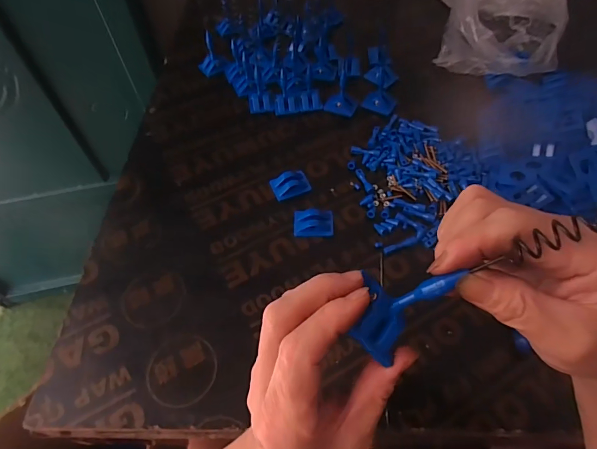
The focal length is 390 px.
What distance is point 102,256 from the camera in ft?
1.400

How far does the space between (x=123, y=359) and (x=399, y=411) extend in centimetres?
25.3

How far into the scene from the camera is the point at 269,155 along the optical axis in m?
0.517

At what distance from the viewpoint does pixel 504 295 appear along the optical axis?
7.01 inches

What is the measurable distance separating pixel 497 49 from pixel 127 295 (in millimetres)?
591

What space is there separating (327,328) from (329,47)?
55.9 centimetres

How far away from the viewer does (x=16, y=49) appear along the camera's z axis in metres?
0.704

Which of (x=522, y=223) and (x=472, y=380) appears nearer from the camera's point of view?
(x=522, y=223)

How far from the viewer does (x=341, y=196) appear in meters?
0.471

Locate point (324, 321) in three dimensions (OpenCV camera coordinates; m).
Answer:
(0.012, 0.046, 0.185)

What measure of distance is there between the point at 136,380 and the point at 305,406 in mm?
238

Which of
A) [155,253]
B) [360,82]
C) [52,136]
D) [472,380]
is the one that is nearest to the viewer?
[472,380]

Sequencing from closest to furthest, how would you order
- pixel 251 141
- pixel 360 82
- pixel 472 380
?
pixel 472 380 → pixel 251 141 → pixel 360 82

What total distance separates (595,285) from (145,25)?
32.09 inches

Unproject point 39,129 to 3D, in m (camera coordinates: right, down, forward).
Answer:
(-0.549, -0.203, 0.851)

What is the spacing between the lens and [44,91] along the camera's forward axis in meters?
0.780

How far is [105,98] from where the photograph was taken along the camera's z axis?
0.853 m

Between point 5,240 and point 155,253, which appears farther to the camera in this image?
point 5,240

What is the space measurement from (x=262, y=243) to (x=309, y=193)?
0.293ft

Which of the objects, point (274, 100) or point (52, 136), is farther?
point (52, 136)

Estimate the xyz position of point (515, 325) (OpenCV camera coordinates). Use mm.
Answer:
(103, 48, 181)

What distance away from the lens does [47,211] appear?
124.3 cm

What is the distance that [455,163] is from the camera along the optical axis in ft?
1.580
